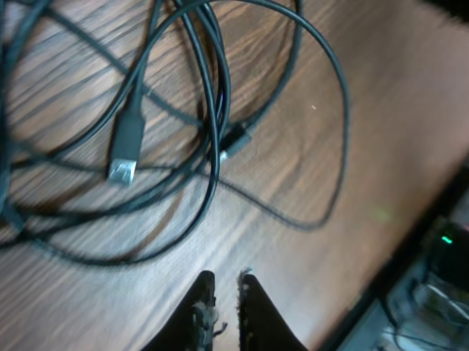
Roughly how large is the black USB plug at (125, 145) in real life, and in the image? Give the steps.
True span ≈ 4.3 cm
Edges: (118, 182), (135, 101)
Apparent span = √((135 - 118)² + (182 - 101)²) = 83 px
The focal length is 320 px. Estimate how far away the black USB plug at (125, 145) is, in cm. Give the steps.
Depth = focal length · true span / apparent span = 320 · 4.3 / 83 = 16.6 cm
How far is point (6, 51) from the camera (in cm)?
13.5
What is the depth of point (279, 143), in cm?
23.3
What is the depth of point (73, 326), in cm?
18.4
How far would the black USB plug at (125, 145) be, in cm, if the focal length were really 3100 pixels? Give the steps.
Depth = focal length · true span / apparent span = 3100 · 4.3 / 83 = 160.6 cm
